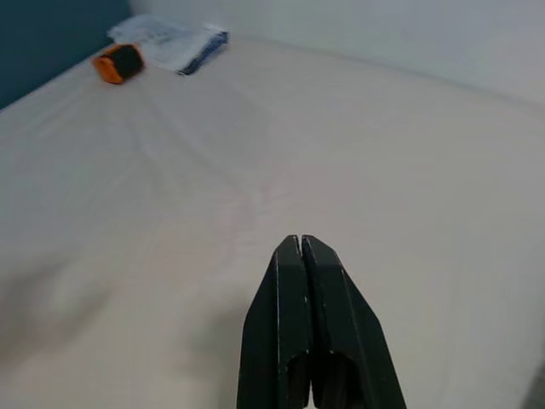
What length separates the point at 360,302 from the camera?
78mm

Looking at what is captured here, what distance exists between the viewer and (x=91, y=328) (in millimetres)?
346

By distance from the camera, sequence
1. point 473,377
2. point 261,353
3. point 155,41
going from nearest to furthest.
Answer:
point 261,353, point 473,377, point 155,41

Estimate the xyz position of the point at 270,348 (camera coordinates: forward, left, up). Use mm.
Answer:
(68, 0, -29)

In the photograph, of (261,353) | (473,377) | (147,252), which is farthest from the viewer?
(147,252)

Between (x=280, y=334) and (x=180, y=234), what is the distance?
370 millimetres

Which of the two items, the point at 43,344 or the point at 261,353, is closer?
the point at 261,353

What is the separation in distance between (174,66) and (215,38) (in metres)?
0.120

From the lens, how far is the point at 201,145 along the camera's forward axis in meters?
0.548

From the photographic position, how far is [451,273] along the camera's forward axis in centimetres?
37.4

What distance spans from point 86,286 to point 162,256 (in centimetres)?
8.5

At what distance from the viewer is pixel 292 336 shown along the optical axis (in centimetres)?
6.9

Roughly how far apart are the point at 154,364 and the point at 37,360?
0.382ft

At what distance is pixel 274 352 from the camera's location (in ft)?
0.219

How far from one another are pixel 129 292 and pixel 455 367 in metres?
0.328

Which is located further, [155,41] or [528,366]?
[155,41]

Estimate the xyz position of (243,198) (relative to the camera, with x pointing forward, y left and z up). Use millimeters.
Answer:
(458, 38, 2)

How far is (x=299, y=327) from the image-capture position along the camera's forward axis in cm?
7.0

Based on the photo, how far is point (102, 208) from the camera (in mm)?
463

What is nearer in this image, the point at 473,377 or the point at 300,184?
the point at 473,377

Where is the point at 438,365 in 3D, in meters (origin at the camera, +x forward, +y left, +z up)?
(0.311, -0.149, -0.150)

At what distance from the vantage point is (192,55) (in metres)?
0.788

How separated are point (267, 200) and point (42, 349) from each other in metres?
0.286
